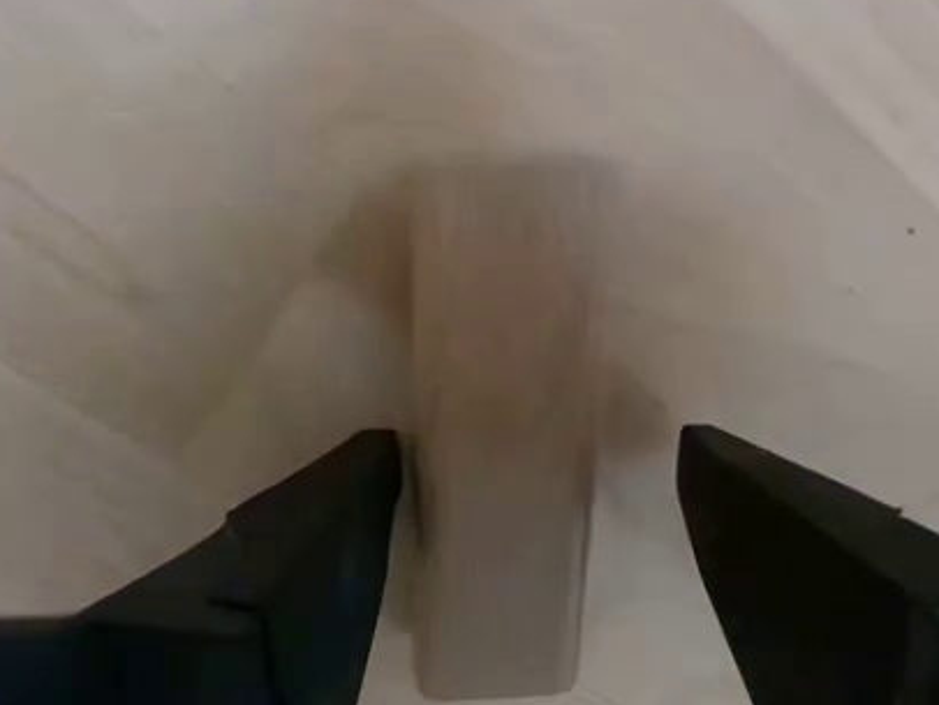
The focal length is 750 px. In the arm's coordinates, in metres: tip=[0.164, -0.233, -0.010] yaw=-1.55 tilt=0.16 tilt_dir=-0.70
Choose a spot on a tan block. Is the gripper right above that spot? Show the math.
Tan block: pixel (498, 421)
Going straight down, the gripper lands at: (534, 457)
Error right in the picture ≈ -0.006 m
Error up in the picture ≈ 0.007 m
Picture right, in the arm's axes = (cos(yaw), sin(yaw)) = (cos(-1.55), sin(-1.55)) = (0.021, -1.000)
Picture up, in the arm's axes = (-sin(yaw), cos(yaw)) = (1.000, 0.021)
Move = error right × picture right + error up × picture up = -0.006 × (0.021, -1.000) + 0.007 × (1.000, 0.021) = (0.007, 0.006) m
Target = tip + move = (0.164, -0.233) + (0.007, 0.006) = (0.171, -0.227) m
Distance to move = √(0.007² + 0.006²) = 0.009 m
Lined up (within 0.02 m)? 0.009 < 0.02, so yes
